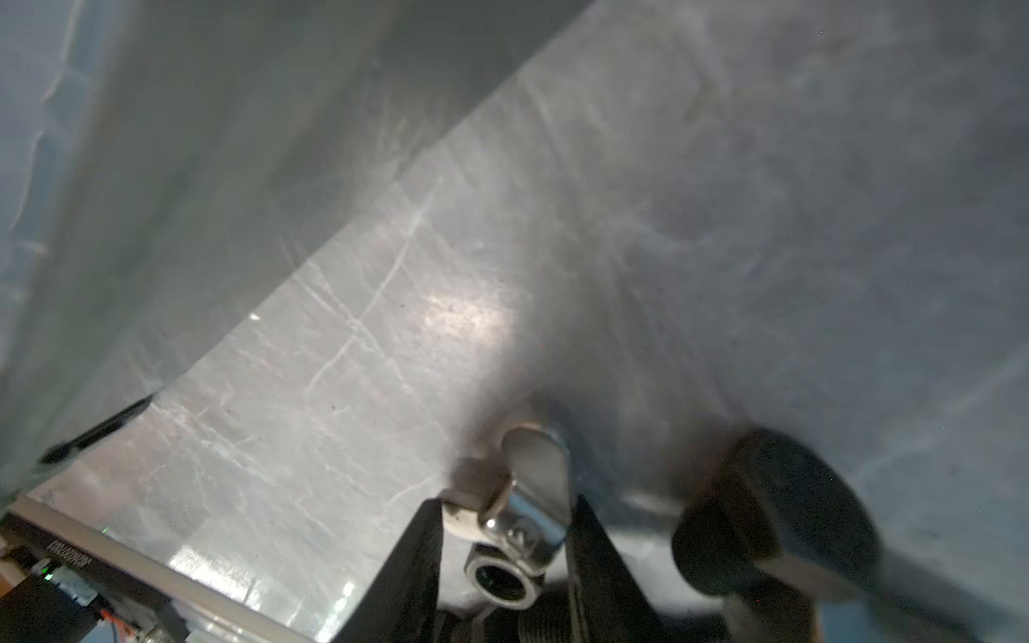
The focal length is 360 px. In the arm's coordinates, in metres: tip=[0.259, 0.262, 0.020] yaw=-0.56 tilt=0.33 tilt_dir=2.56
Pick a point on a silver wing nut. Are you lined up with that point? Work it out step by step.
Silver wing nut: pixel (529, 496)
Where the gripper would land: (499, 518)
Gap right in the image ~ 0.008 m
Gap up in the image ~ 0.013 m
Image right, in the arm's axes = (cos(yaw), sin(yaw)) = (cos(-0.56), sin(-0.56)) = (0.847, -0.531)
Image up, in the arm's axes = (-sin(yaw), cos(yaw)) = (0.531, 0.847)
Move = gap right * image right + gap up * image up = 0.008 * (0.847, -0.531) + 0.013 * (0.531, 0.847) = (0.014, 0.007) m
New position = tip + move = (0.259, 0.262) + (0.014, 0.007) = (0.273, 0.269) m
Distance to move = sqrt(0.014**2 + 0.007**2) = 0.016 m
Lined up (within 0.02 m)? 0.016 < 0.02, so yes
